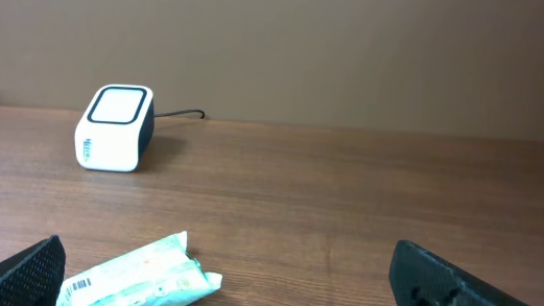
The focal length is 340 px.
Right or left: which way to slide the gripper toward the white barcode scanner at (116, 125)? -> My answer: left.
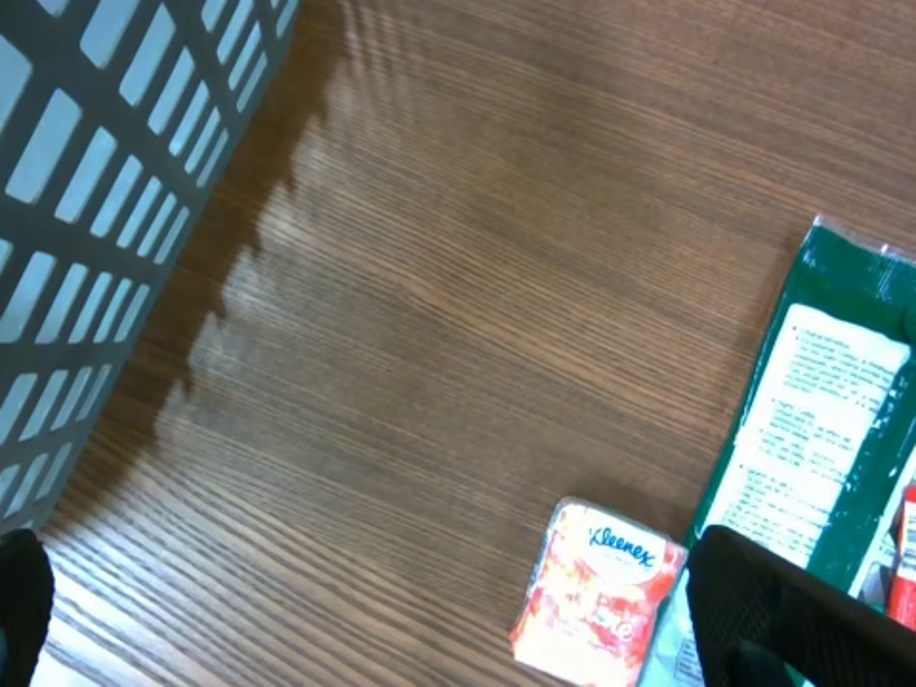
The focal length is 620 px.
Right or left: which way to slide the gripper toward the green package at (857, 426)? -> My answer: right.
